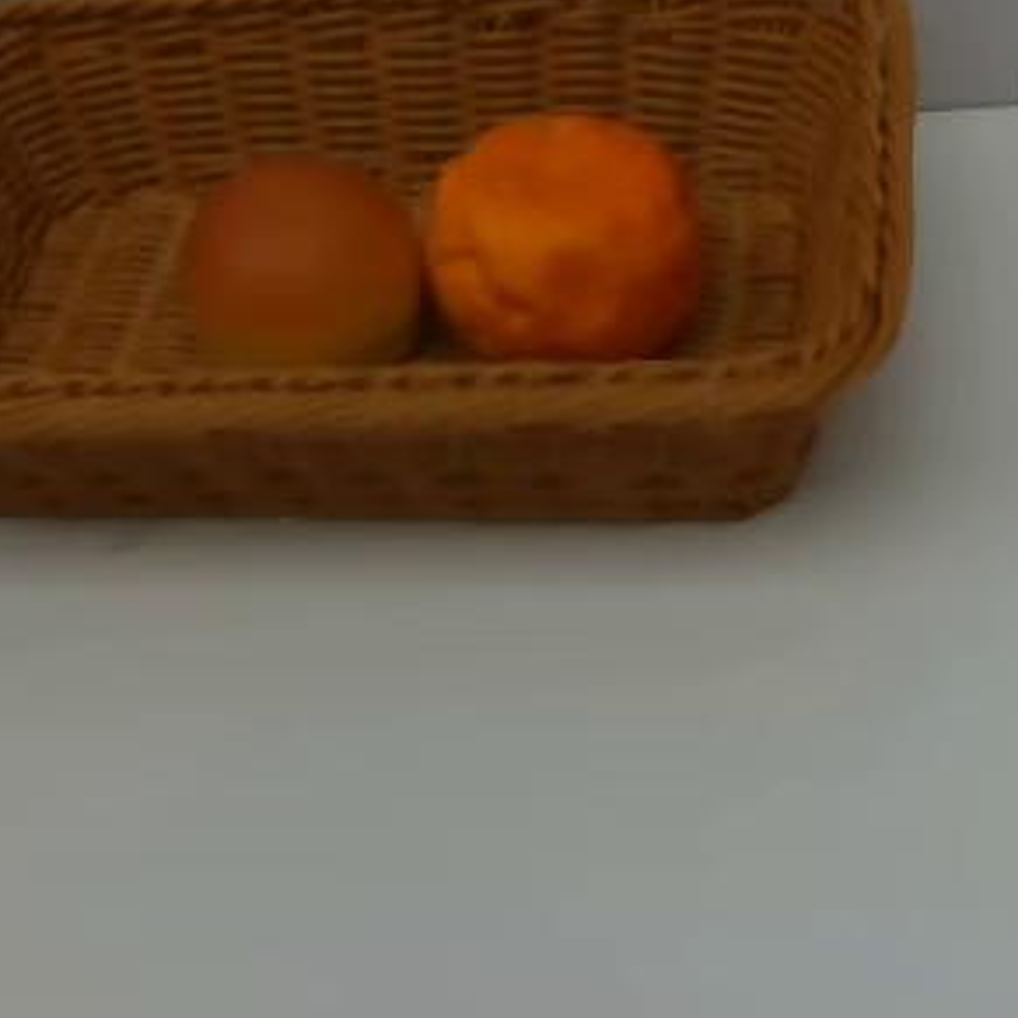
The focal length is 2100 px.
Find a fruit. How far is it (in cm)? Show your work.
Location: (568, 236)
Edge pixels: (428, 237), (701, 237)
Span in pixels = 701 - 428 = 273 px
True span ≈ 7.2 cm
Distance from the camera = focal length · true span / span in pixels = 2100 · 7.2 / 273 = 55.4 cm
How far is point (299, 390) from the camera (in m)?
0.508
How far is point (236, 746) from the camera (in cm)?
51.3
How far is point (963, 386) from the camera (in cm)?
58.0
